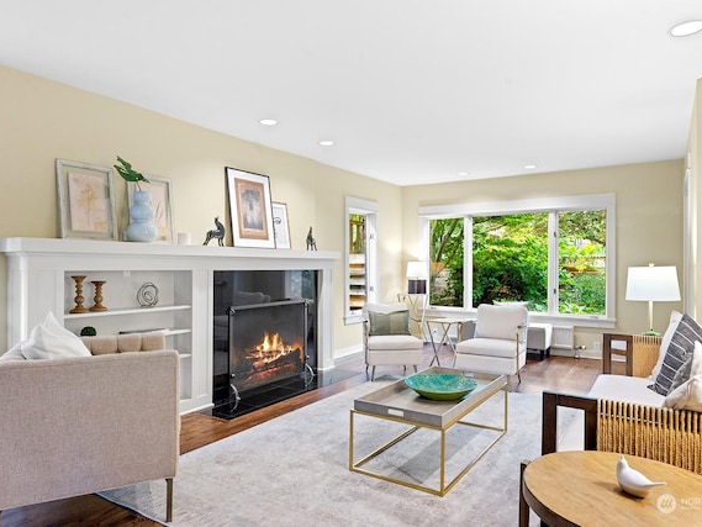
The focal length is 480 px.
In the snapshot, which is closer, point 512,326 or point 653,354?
point 653,354

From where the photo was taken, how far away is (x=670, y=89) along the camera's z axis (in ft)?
11.2

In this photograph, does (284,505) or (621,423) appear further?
(284,505)

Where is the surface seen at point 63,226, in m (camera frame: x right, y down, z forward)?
(-1.99, -0.26, 3.37)

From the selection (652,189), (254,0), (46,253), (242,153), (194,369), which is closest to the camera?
(254,0)

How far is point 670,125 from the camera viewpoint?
169 inches

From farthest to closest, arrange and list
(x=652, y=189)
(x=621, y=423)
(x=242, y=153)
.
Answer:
(x=652, y=189), (x=242, y=153), (x=621, y=423)

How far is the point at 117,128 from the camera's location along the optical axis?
148 inches

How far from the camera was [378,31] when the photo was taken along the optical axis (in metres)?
2.59

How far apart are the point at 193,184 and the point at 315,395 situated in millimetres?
2212

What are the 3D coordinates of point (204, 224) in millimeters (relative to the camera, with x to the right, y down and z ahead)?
(-1348, -363, 4445)

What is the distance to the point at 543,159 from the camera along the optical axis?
570 centimetres

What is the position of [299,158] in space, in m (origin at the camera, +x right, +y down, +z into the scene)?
(-0.59, -1.21, 5.54)

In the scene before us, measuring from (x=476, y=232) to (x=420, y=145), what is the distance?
260cm

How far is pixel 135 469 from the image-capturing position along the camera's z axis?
225 cm

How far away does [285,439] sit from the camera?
3.31 meters

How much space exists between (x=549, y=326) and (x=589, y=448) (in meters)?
4.61

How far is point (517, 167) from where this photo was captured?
20.1ft

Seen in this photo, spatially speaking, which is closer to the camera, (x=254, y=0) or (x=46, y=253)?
(x=254, y=0)

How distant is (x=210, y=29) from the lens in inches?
102

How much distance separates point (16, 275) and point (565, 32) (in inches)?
141

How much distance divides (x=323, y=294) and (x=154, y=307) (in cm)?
207

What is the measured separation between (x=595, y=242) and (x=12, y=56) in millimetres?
6329
